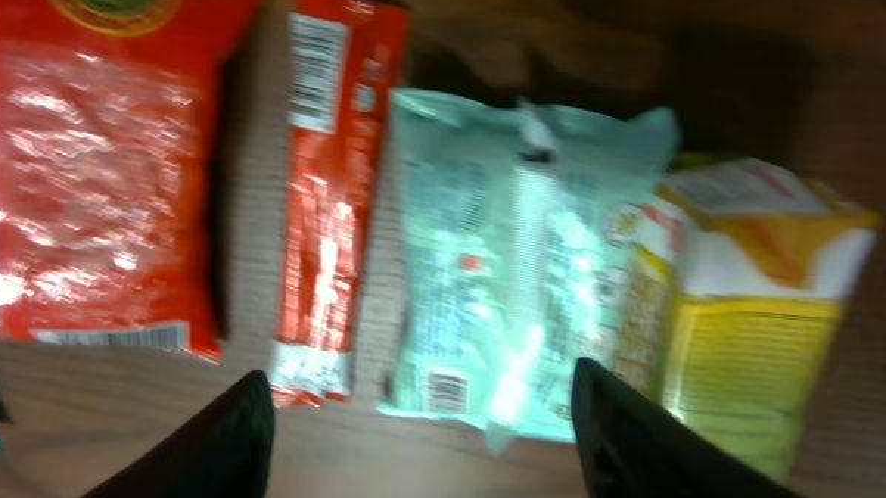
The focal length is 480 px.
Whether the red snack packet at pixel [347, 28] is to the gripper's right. no
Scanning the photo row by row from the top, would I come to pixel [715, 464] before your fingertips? No.
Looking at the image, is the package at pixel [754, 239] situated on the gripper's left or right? Right, no doubt.
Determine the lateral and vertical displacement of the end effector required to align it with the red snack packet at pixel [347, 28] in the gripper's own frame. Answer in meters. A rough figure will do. To line the gripper up with the red snack packet at pixel [347, 28] in its own frame, it should move 0.02 meters to the left and 0.07 meters up.
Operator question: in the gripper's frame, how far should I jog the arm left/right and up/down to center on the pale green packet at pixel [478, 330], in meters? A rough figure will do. Move the gripper 0.02 meters to the right and 0.02 meters down.
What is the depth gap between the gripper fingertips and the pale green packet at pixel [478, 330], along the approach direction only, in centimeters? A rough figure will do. 5 centimeters along the approach axis.
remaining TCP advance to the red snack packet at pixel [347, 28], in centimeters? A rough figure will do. Approx. 8 centimeters.
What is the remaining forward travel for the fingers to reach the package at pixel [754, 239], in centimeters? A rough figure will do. 3 centimeters more.
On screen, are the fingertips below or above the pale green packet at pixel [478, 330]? In the picture, the fingertips are below the pale green packet at pixel [478, 330].
